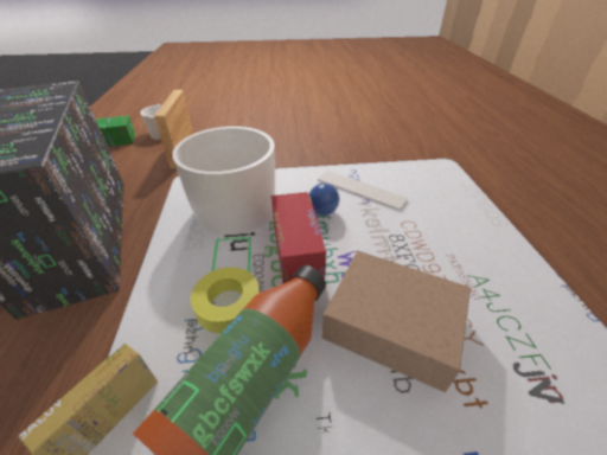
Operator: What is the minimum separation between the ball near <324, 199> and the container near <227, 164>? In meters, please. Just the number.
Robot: 0.039
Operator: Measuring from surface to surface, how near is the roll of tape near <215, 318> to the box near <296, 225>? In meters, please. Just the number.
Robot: 0.023
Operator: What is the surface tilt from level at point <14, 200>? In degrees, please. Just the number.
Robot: 90
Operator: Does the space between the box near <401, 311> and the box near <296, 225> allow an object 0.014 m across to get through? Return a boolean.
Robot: True
